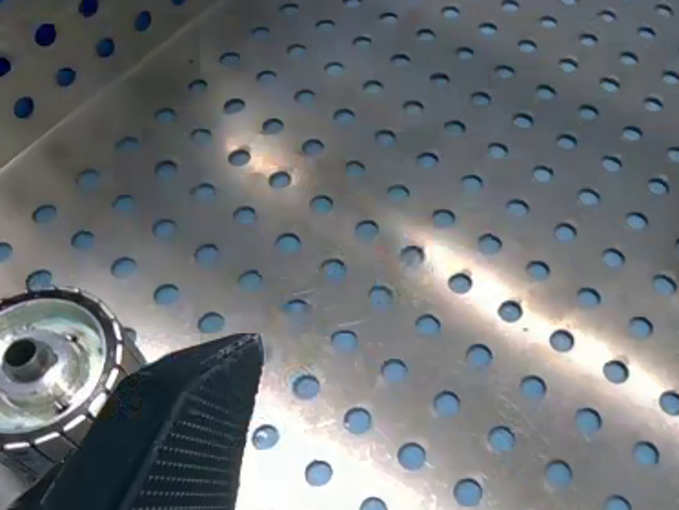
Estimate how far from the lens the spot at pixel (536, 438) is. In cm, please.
roughly 17.9 centimetres
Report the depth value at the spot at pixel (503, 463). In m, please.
roughly 0.176 metres
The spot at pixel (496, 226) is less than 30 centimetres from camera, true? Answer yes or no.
yes
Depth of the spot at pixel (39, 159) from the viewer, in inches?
roughly 9.3 inches
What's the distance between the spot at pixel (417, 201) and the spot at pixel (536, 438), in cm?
roughly 8.1 centimetres
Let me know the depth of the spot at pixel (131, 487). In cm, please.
roughly 6.6 centimetres
